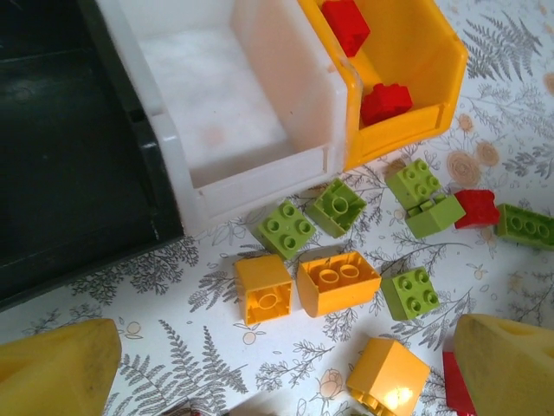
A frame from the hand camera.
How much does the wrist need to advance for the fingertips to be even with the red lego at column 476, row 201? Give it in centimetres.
The red lego at column 476, row 201: 19.7 centimetres.
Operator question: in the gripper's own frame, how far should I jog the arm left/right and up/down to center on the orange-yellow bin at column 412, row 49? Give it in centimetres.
The in-plane displacement from the gripper axis to the orange-yellow bin at column 412, row 49 amounts to 11.2 centimetres right and 6.9 centimetres up.
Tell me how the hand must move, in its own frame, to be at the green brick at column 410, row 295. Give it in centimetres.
The fingertips will meet the green brick at column 410, row 295 after a gripper-frame move of 9.4 centimetres right, 9.4 centimetres down and 12.6 centimetres forward.
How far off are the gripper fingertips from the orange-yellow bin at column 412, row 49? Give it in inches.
The fingertips are 11.1 inches from the orange-yellow bin at column 412, row 49.
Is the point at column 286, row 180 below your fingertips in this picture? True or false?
False.
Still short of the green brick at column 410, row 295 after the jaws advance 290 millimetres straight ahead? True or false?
False
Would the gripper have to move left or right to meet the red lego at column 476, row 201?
Should be right.
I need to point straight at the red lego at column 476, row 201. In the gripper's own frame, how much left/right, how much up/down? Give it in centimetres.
The sideways and vertical offset from the gripper's axis to the red lego at column 476, row 201 is 16.9 centimetres right and 5.0 centimetres down.
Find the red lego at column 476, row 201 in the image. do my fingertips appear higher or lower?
In the image, the fingertips appear lower than the red lego at column 476, row 201.
